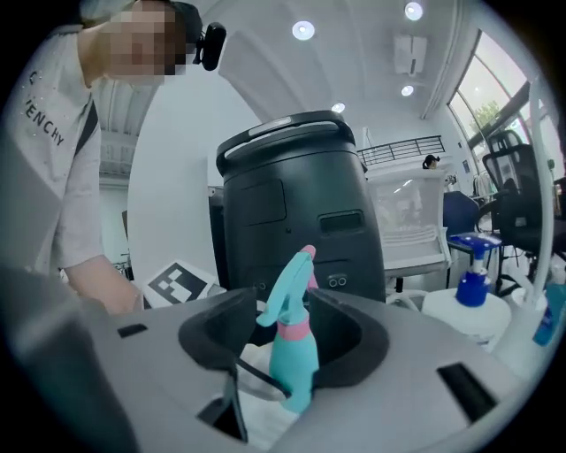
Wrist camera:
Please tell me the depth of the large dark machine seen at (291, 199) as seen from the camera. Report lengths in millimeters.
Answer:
368 mm
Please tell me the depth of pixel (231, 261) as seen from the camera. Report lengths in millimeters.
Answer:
454 mm
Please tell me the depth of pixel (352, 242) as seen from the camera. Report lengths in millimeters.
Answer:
332 mm
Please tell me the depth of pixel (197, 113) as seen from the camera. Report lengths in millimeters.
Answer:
370 mm
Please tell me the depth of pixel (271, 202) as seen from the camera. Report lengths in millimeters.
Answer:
384 mm
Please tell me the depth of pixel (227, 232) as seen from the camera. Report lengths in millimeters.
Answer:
459 mm
